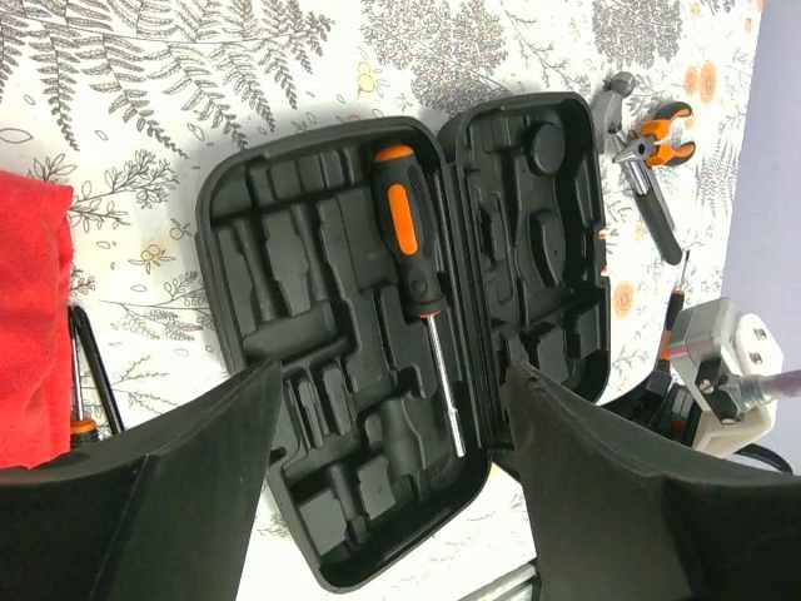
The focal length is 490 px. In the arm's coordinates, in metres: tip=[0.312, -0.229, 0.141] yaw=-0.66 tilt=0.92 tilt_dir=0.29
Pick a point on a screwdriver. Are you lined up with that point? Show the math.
Screwdriver: pixel (404, 209)
Going straight down, the gripper lands at: (253, 313)
Offset right in the image ≈ 0.083 m
Offset up in the image ≈ 0.050 m
Image right, in the arm's axes = (cos(yaw), sin(yaw)) = (cos(-0.66), sin(-0.66)) = (0.790, -0.613)
Image up, in the arm's axes = (-sin(yaw), cos(yaw)) = (0.613, 0.790)
Move = offset right × image right + offset up × image up = 0.083 × (0.790, -0.613) + 0.050 × (0.613, 0.790) = (0.096, -0.011) m
Target = tip + move = (0.312, -0.229) + (0.096, -0.011) = (0.408, -0.240) m
Length of the move = √(0.096² + (-0.011)²) = 0.097 m
Lined up (within 0.02 m)? 0.097 ≥ 0.02, so no
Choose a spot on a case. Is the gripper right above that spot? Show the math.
Case: pixel (366, 475)
Going straight down, the gripper lands at: (253, 313)
Offset right in the image ≈ 0.062 m
Offset up in the image ≈ -0.104 m
Image right, in the arm's axes = (cos(yaw), sin(yaw)) = (cos(-0.66), sin(-0.66)) = (0.790, -0.613)
Image up, in the arm's axes = (-sin(yaw), cos(yaw)) = (0.613, 0.790)
Move = offset right × image right + offset up × image up = 0.062 × (0.790, -0.613) + (-0.104) × (0.613, 0.790) = (-0.015, -0.120) m
Target = tip + move = (0.312, -0.229) + (-0.015, -0.120) = (0.297, -0.349) m
Length of the move = √((-0.015)² + (-0.120)²) = 0.121 m
Lined up (within 0.02 m)? 0.121 ≥ 0.02, so no
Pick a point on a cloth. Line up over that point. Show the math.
Cloth: pixel (34, 231)
Going straight down, the gripper lands at: (253, 313)
Offset right in the image ≈ -0.082 m
Offset up in the image ≈ 0.040 m
Image right, in the arm's axes = (cos(yaw), sin(yaw)) = (cos(-0.66), sin(-0.66)) = (0.790, -0.613)
Image up, in the arm's axes = (-sin(yaw), cos(yaw)) = (0.613, 0.790)
Move = offset right × image right + offset up × image up = -0.082 × (0.790, -0.613) + 0.040 × (0.613, 0.790) = (-0.040, 0.082) m
Target = tip + move = (0.312, -0.229) + (-0.040, 0.082) = (0.272, -0.147) m
Length of the move = √((-0.040)² + 0.082²) = 0.091 m
Lined up before the move (within 0.02 m)? 0.091 ≥ 0.02, so no
